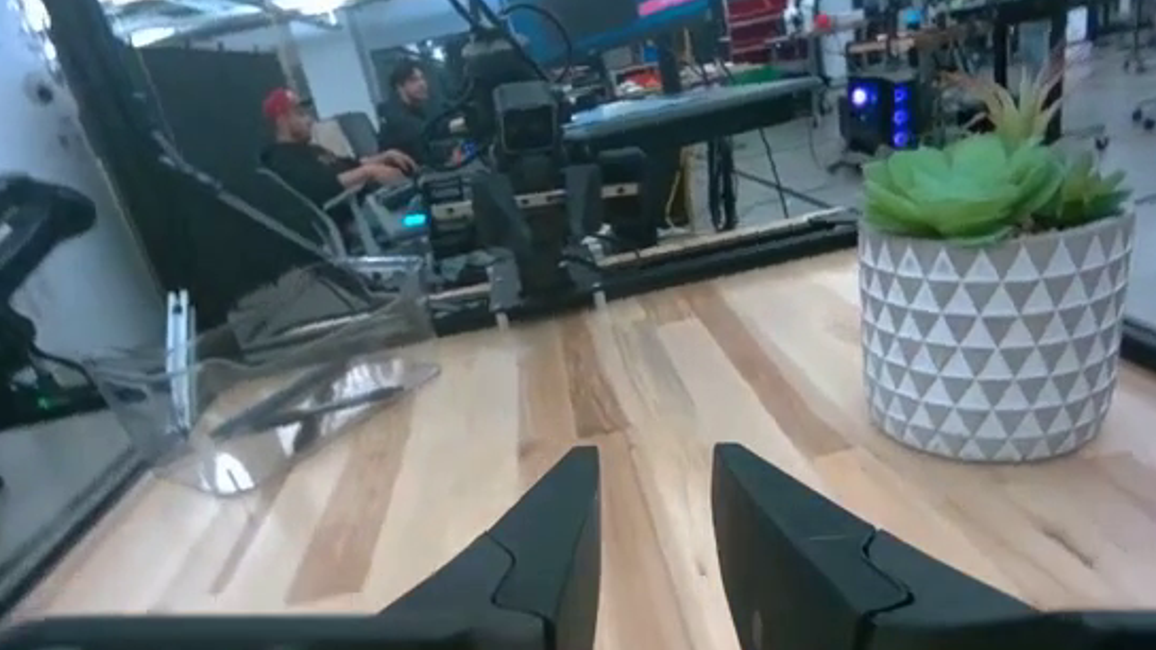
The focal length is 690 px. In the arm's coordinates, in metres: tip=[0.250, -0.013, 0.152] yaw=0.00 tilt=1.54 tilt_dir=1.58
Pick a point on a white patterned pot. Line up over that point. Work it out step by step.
White patterned pot: pixel (993, 321)
Where the gripper would land: below the picture
Gap right in the picture ≈ 0.177 m
Gap up in the picture ≈ 0.228 m
Picture right, in the arm's axes = (cos(yaw), sin(yaw)) = (cos(0.00), sin(0.00)) = (1.000, 0.000)
Picture up, in the arm's axes = (-sin(yaw), cos(yaw)) = (0.000, 1.000)
Move = gap right · picture right + gap up · picture up = 0.177 · (1.000, 0.000) + 0.228 · (0.000, 1.000) = (0.177, 0.228) m
Target = tip + move = (0.250, -0.013) + (0.177, 0.228) = (0.427, 0.215) m
Distance to move = √(0.177² + 0.228²) = 0.289 m
Lined up before the move (within 0.02 m)? 0.289 ≥ 0.02, so no
